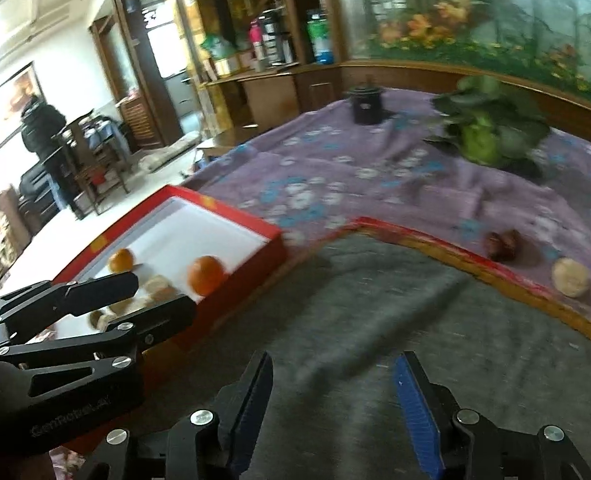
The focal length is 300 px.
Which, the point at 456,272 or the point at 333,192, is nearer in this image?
the point at 456,272

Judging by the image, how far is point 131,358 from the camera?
0.088m

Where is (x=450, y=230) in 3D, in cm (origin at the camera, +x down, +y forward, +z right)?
(-1.2, 24.0, 13.5)

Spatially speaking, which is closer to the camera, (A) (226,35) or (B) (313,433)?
(B) (313,433)

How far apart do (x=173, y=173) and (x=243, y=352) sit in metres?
2.810

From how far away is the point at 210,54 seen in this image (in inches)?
66.59

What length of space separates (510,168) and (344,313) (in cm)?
28.6

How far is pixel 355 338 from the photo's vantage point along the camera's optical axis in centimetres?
18.4

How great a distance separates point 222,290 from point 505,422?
210mm

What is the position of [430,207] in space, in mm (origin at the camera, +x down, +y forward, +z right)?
(-35, 276, 132)

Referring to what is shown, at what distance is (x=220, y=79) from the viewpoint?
1767 mm

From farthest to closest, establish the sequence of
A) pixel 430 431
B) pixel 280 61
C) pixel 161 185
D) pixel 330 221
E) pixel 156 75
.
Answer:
pixel 156 75
pixel 161 185
pixel 280 61
pixel 330 221
pixel 430 431

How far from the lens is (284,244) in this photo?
0.829 ft

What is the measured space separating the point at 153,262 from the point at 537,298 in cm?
36.1

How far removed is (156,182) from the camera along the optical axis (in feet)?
8.596

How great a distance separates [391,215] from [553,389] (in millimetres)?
203

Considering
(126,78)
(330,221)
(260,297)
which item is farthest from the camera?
(126,78)

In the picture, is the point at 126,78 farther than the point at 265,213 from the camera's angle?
Yes

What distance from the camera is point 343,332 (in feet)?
0.626

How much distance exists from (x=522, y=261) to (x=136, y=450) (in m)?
0.274

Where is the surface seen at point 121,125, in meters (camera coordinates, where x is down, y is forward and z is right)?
(-1.774, 3.719, -2.595)

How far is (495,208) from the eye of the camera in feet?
0.825

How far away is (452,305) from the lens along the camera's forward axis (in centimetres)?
18.3
